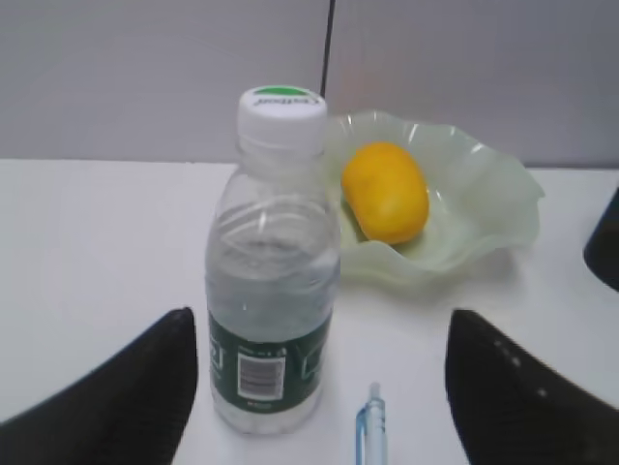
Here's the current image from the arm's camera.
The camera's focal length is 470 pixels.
State the lateral offset of the bottle at pixel 274,237 with respect to the gripper tips. Use centimeters.
left 1.6 cm
Project the fingertip-to-bottle at pixel 274,237 vector onto the approach axis: how long is it (centimeters)?
about 6.5 cm
